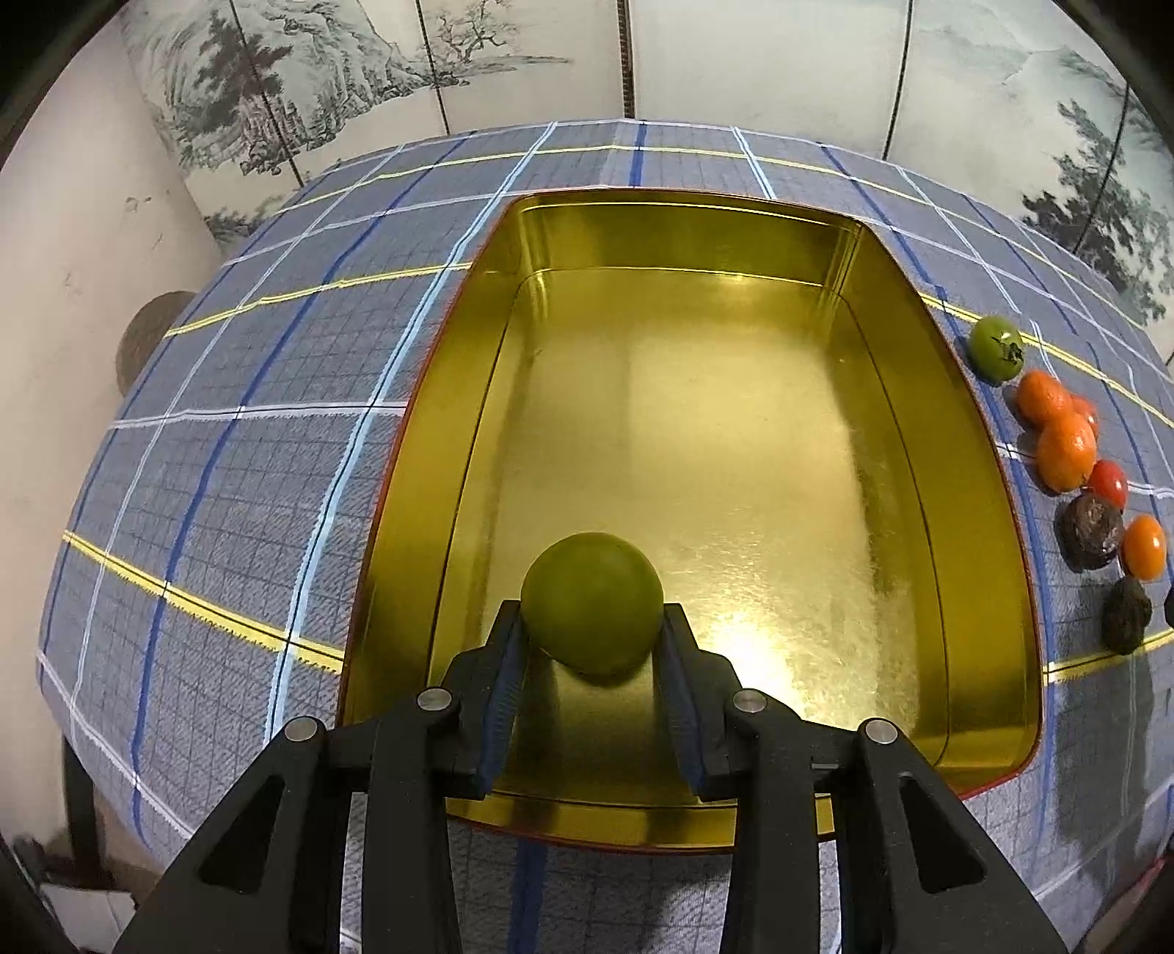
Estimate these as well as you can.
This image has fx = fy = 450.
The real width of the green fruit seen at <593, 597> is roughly 1.4 inches.
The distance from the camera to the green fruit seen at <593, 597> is 3.9 inches.
